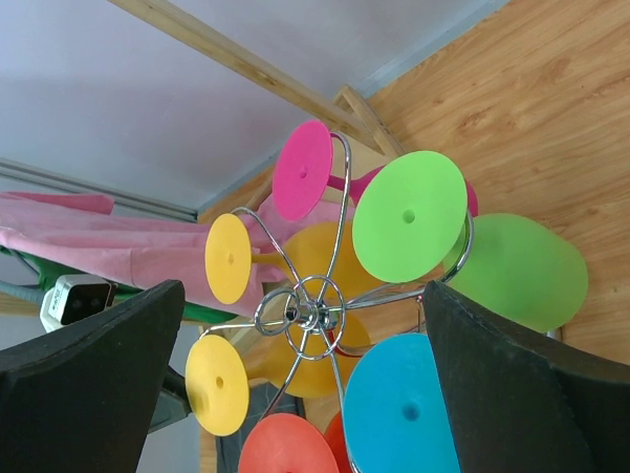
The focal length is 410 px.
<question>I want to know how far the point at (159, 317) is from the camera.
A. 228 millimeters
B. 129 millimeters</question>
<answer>B.</answer>
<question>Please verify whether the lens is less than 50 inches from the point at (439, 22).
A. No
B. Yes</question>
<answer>B.</answer>
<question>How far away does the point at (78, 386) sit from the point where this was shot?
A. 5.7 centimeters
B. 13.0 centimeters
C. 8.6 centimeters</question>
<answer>C.</answer>
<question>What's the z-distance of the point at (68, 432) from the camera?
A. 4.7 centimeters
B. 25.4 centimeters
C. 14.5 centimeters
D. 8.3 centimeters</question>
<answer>D.</answer>
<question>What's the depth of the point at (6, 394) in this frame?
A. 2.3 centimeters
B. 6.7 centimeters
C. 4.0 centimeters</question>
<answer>B.</answer>
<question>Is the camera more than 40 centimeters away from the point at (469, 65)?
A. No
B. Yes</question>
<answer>B.</answer>
